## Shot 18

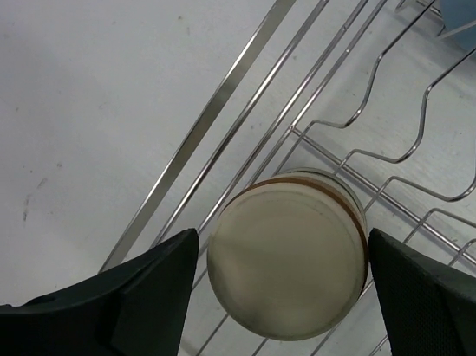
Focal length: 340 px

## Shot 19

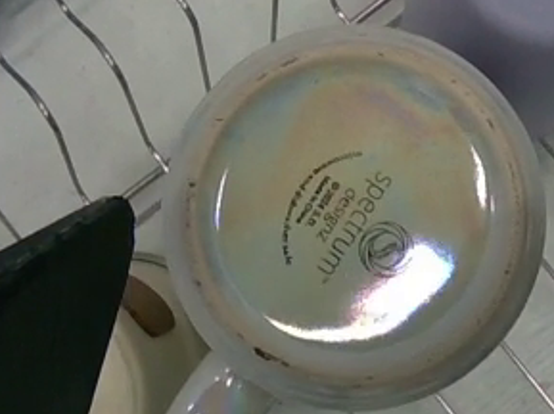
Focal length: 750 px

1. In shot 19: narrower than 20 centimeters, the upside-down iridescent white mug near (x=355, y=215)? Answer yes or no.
yes
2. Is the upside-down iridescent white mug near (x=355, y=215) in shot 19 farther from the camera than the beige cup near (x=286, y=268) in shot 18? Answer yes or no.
yes
